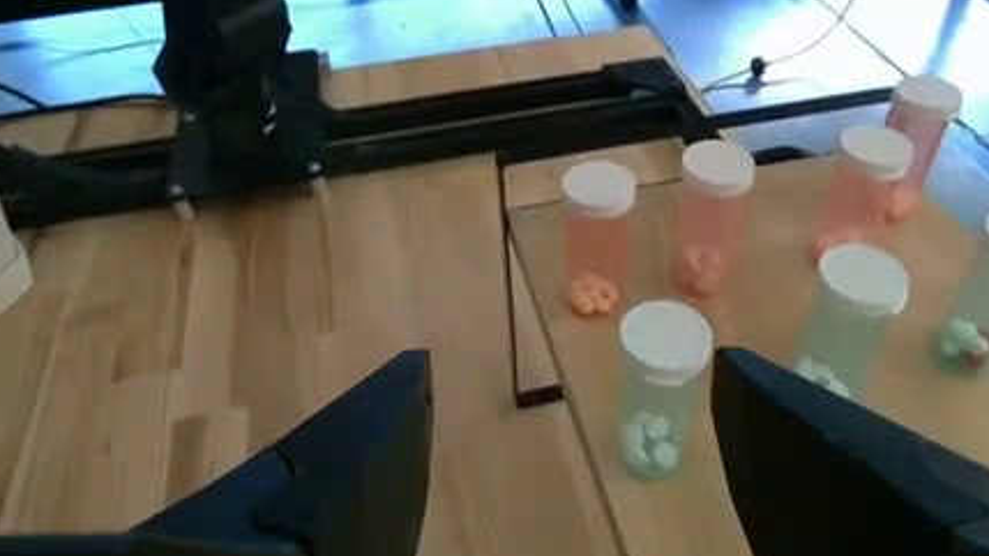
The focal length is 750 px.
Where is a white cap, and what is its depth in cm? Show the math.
Location: (665, 328)
Edges: (623, 343), (711, 343)
Span in pixels = 711 - 623 = 88 px
Physical span: about 2.5 cm
Depth = focal length * physical span / span in pixels = 750 * 2.5 / 88 = 21.3 cm
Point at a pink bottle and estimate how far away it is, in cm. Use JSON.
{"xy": [715, 160], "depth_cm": 27.7}
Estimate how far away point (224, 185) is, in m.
0.588
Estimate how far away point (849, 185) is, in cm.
28.6
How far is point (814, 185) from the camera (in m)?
0.361
